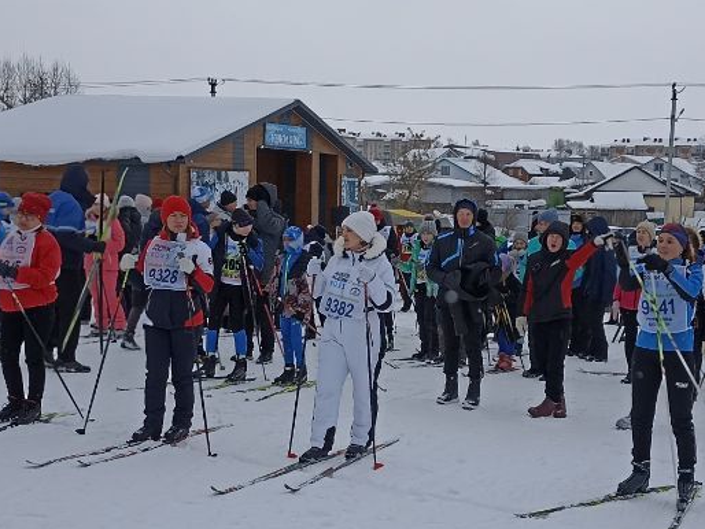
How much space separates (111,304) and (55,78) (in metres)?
52.6

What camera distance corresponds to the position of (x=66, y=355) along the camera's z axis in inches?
421

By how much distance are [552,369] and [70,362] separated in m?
5.08

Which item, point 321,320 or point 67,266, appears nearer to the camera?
point 321,320

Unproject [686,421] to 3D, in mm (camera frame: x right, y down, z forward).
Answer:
(2290, 1076, 6520)

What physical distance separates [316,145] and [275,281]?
1374 centimetres

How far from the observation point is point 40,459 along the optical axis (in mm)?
7127

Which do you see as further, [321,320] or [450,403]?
[450,403]

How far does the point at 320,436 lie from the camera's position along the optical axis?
733 centimetres

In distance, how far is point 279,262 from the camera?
444 inches

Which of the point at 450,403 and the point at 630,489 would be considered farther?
the point at 450,403

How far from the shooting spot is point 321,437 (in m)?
7.31

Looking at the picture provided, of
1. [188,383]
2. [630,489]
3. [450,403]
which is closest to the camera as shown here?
[630,489]

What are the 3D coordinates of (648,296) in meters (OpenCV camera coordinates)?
(2.07, 0.23, 6.71)

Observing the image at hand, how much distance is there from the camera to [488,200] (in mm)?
67215

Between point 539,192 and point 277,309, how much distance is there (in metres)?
65.4

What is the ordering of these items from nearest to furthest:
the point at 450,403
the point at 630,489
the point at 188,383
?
the point at 630,489, the point at 188,383, the point at 450,403

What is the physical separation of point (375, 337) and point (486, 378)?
4.09 meters

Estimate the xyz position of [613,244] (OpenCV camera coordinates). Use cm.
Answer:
(356, -27, 1307)

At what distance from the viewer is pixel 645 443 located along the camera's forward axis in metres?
6.60

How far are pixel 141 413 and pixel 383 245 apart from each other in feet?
9.14

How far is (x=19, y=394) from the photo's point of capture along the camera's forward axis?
26.7ft

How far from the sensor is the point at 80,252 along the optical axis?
10568mm
